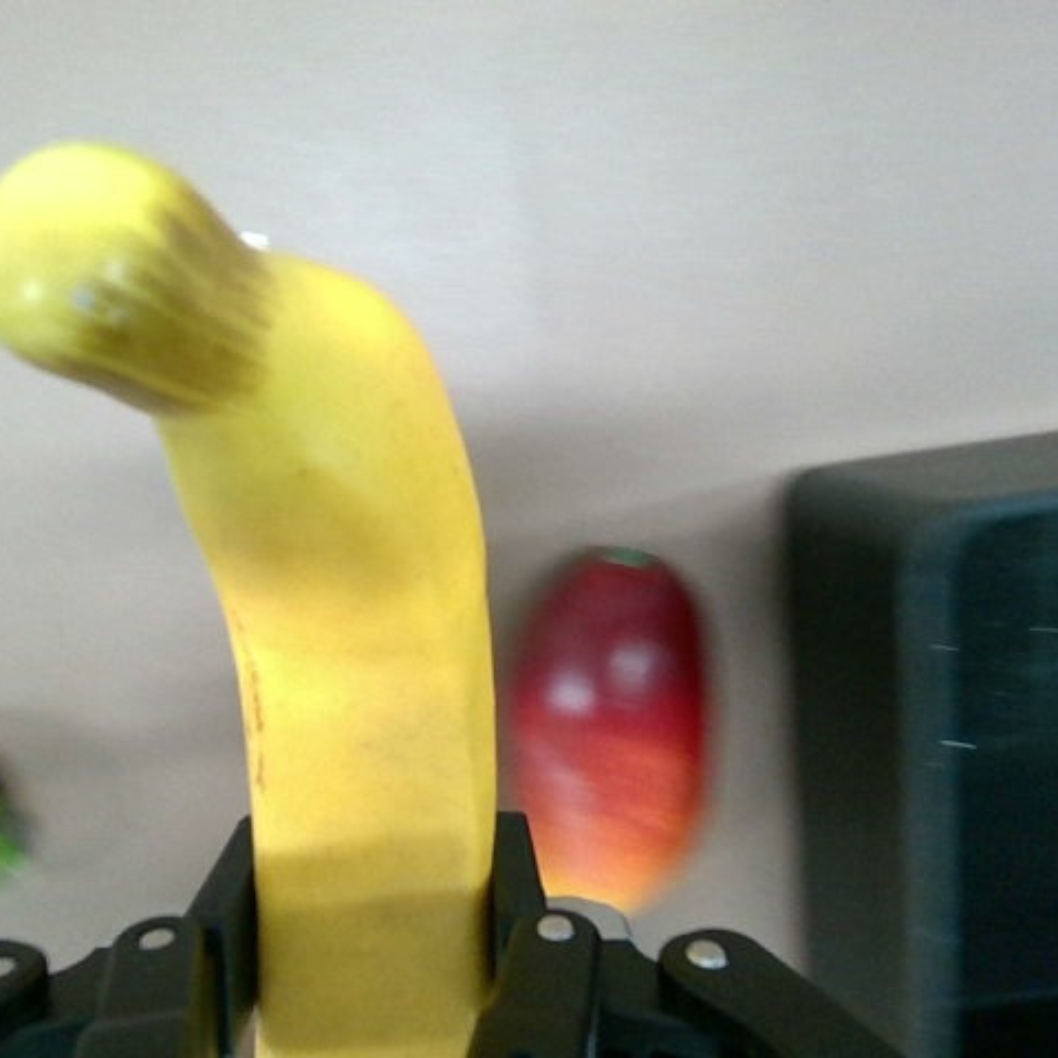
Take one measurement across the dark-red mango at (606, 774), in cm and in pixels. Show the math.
True size ≈ 10.7 cm
Edges: (606, 552), (606, 902)
Size in pixels = 902 − 552 = 350 px
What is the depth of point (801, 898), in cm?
30.9
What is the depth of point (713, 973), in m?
0.104
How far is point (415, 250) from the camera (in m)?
0.260
